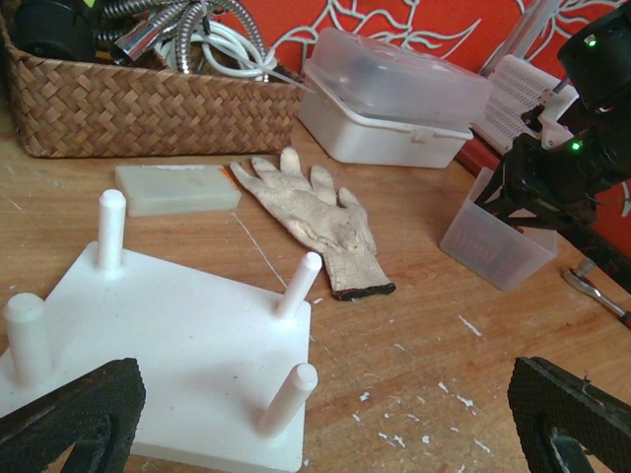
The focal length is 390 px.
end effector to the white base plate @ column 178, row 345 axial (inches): 4
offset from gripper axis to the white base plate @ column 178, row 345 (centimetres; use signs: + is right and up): [-9, -8]
